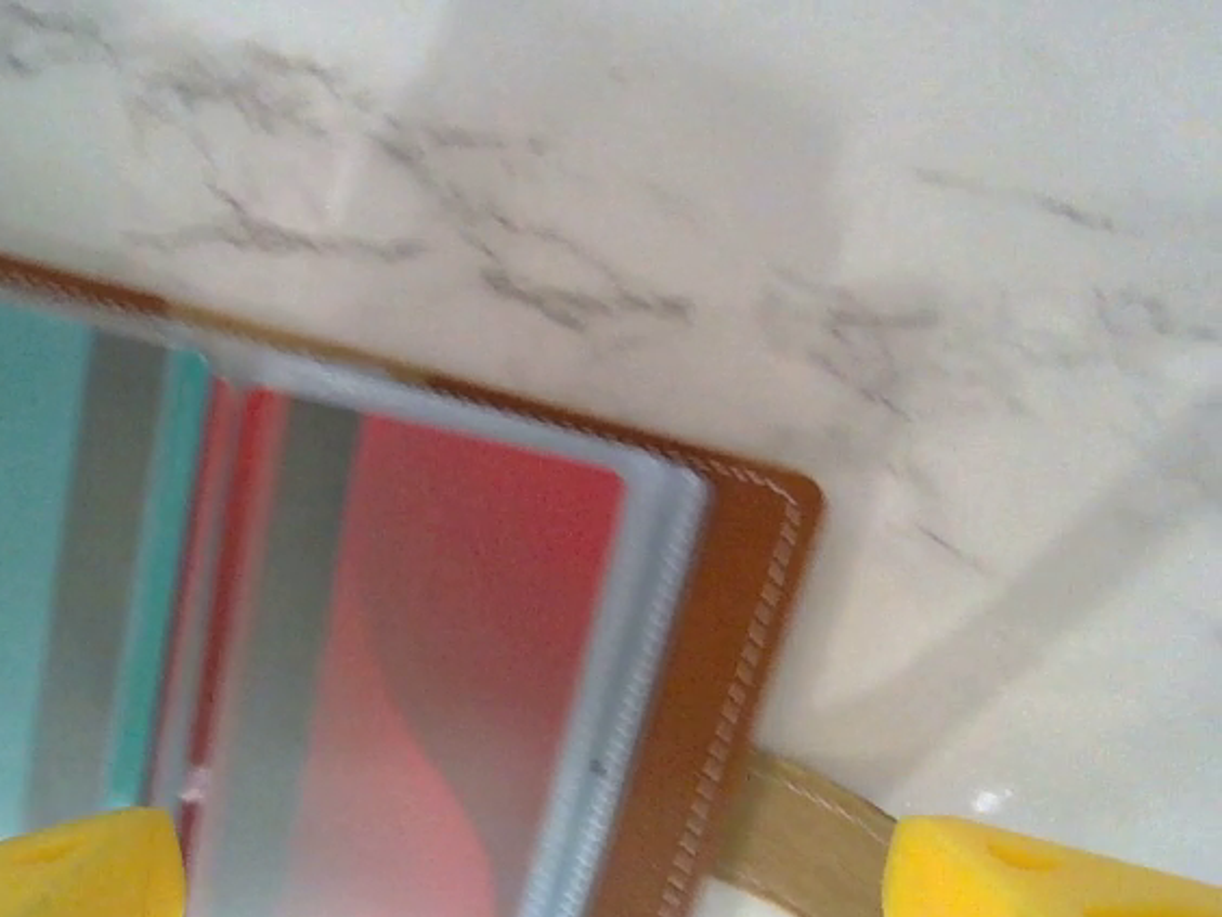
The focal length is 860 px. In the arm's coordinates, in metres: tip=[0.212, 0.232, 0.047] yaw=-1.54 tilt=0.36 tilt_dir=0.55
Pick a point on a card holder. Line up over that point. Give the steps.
Card holder: at (445, 629)
Going straight down, the gripper lands at: (575, 748)
Gap right in the image ≈ -0.018 m
Gap up in the image ≈ 0.019 m
Image right, in the arm's axes = (cos(yaw), sin(yaw)) = (cos(-1.54), sin(-1.54)) = (0.031, -1.000)
Image up, in the arm's axes = (-sin(yaw), cos(yaw)) = (1.000, 0.031)
Move = gap right × image right + gap up × image up = -0.018 × (0.031, -1.000) + 0.019 × (1.000, 0.031) = (0.018, 0.019) m
Goal = tip + move = (0.212, 0.232) + (0.018, 0.019) = (0.230, 0.251) m
Distance to move = √(0.018² + 0.019²) = 0.026 m
Lined up before moving (within 0.02 m)? 0.026 ≥ 0.02, so no
